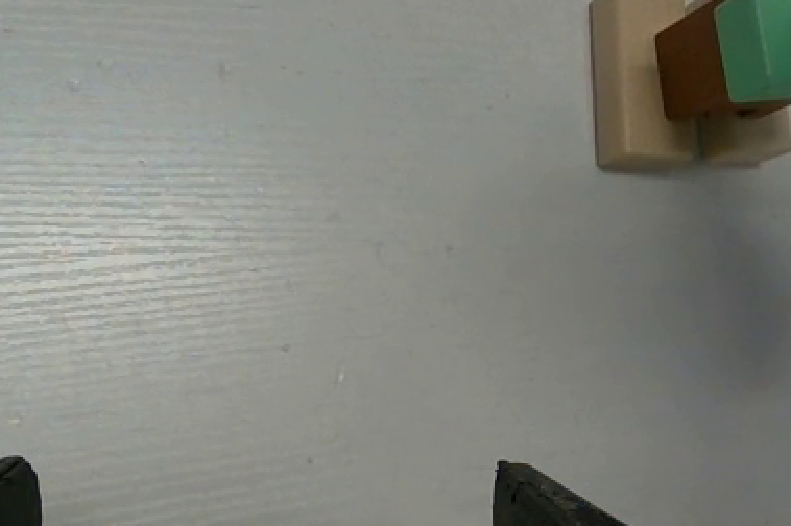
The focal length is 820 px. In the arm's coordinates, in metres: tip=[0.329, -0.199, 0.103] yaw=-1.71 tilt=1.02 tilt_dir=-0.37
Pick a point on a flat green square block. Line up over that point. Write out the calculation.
Flat green square block: at (766, 51)
Spot straight below the gripper: (164, 474)
Gap right in the image ≈ 0.161 m
Gap up in the image ≈ 0.122 m
Image right, in the arm's axes = (cos(yaw), sin(yaw)) = (cos(-1.71), sin(-1.71)) = (-0.139, -0.990)
Image up, in the arm's axes = (-sin(yaw), cos(yaw)) = (0.990, -0.139)
Move = gap right * image right + gap up * image up = 0.161 * (-0.139, -0.990) + 0.122 * (0.990, -0.139) = (0.098, -0.176) m
Target = tip + move = (0.329, -0.199) + (0.098, -0.176) = (0.427, -0.375) m
Length of the move = sqrt(0.098^2 + (-0.176)^2) = 0.201 m
Lined up already (within 0.02 m)? 0.201 >= 0.02, so no
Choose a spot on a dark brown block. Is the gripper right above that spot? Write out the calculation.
Dark brown block: at (696, 63)
Spot straight below the gripper: (164, 474)
Gap right in the image ≈ 0.162 m
Gap up in the image ≈ 0.132 m
Image right, in the arm's axes = (cos(yaw), sin(yaw)) = (cos(-1.71), sin(-1.71)) = (-0.139, -0.990)
Image up, in the arm's axes = (-sin(yaw), cos(yaw)) = (0.990, -0.139)
Move = gap right * image right + gap up * image up = 0.162 * (-0.139, -0.990) + 0.132 * (0.990, -0.139) = (0.108, -0.179) m
Target = tip + move = (0.329, -0.199) + (0.108, -0.179) = (0.437, -0.378) m
Length of the move = sqrt(0.108^2 + (-0.179)^2) = 0.209 m
Lined up (within 0.02 m)? 0.209 >= 0.02, so no
